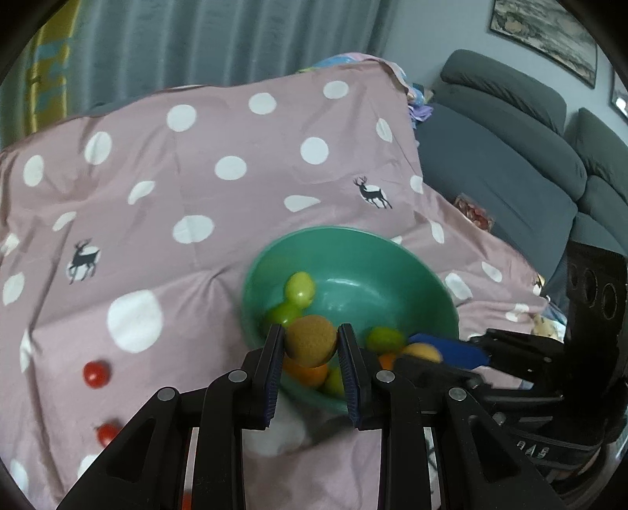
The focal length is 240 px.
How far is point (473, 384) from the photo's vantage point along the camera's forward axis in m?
0.091

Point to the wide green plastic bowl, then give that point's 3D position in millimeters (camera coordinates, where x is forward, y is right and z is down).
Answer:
(392, 270), at (288, 100, 3)

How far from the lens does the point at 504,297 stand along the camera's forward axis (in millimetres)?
404

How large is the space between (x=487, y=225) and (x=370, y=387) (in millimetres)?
624

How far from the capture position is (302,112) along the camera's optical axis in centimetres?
51.1

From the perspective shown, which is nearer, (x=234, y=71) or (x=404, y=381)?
(x=404, y=381)

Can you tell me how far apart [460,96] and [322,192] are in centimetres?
76.2

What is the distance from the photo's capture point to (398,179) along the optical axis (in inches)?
22.11

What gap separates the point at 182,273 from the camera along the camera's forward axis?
28.1cm

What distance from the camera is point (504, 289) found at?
0.429 m

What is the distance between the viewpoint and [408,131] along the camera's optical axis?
0.557 meters

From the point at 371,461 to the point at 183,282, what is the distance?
0.266m

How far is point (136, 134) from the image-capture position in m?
0.353

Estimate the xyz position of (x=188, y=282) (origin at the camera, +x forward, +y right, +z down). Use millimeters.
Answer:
(245, -138, 16)

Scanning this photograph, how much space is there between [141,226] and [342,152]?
18.32 inches

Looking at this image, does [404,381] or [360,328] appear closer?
[404,381]

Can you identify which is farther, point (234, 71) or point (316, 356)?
point (234, 71)

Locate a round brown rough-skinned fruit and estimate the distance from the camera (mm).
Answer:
(310, 340), 106 mm

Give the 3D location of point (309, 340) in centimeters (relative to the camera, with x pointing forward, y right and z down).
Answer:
(10.6, -0.1, 3.3)
